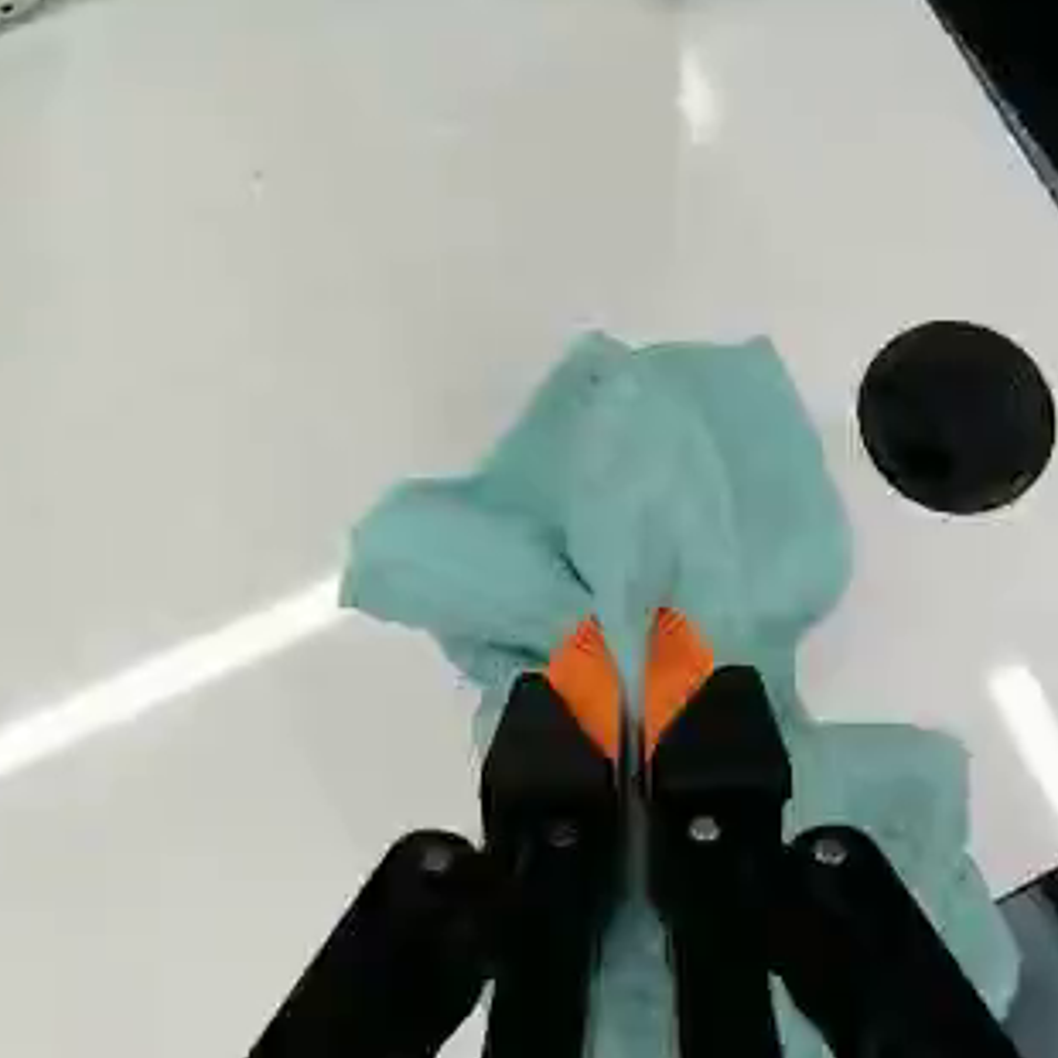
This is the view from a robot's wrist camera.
1. The black disc would vanish from the frame earliest under a pan in which direction, right or left? Answer in JSON.
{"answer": "left"}
2. Which side of the frame, left or right, holds the black disc? Answer in JSON.
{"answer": "right"}
